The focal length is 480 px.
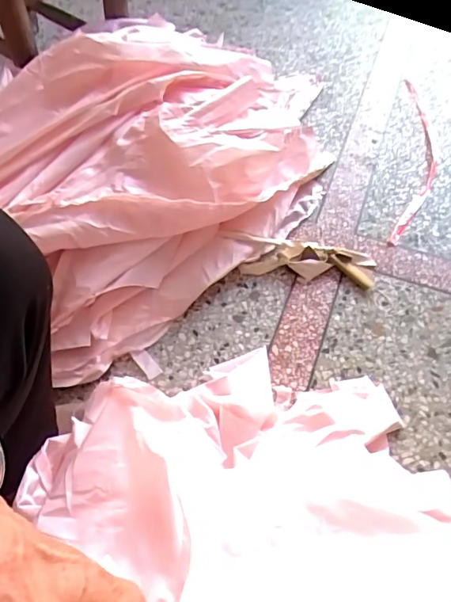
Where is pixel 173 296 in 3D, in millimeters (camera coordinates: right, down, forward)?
(-76, -6, 696)

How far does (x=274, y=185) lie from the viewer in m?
0.757

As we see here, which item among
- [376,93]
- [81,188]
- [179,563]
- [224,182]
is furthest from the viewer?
[376,93]

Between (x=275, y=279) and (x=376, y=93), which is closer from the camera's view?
(x=275, y=279)

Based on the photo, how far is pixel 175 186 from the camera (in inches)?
25.26

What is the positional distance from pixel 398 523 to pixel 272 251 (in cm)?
43.6

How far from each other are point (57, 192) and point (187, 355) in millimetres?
278

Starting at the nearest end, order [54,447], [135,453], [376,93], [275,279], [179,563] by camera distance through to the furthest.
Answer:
[179,563], [135,453], [54,447], [275,279], [376,93]

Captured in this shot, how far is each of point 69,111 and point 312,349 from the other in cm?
46.4

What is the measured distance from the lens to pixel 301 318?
0.715 m

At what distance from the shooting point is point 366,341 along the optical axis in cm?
69.5

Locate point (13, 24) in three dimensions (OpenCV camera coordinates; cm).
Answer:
(-32.9, -42.9, 73.7)

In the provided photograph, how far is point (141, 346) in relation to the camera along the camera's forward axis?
68.1cm

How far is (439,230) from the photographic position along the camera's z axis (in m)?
0.798

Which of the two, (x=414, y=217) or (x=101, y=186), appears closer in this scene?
(x=101, y=186)

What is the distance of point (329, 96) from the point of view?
3.176ft

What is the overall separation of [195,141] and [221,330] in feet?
0.887

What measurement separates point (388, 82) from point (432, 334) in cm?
59.4

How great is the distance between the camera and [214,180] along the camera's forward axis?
0.657 m

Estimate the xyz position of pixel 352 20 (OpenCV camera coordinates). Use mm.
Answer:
(294, -648, 1101)

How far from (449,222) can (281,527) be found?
59.9 cm

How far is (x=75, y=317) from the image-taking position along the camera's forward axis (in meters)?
0.620

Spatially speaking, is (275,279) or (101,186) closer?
(101,186)
